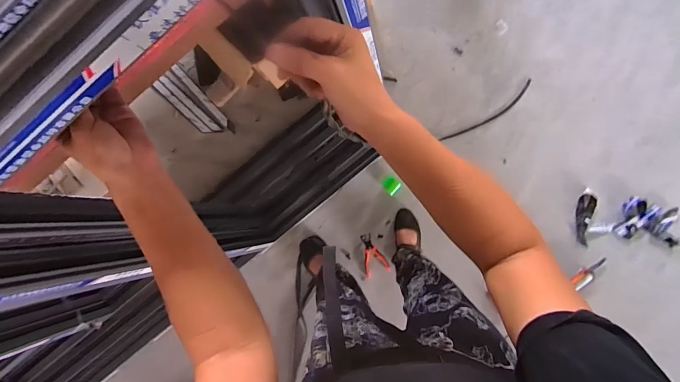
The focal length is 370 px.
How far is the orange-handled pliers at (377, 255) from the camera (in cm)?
143.9
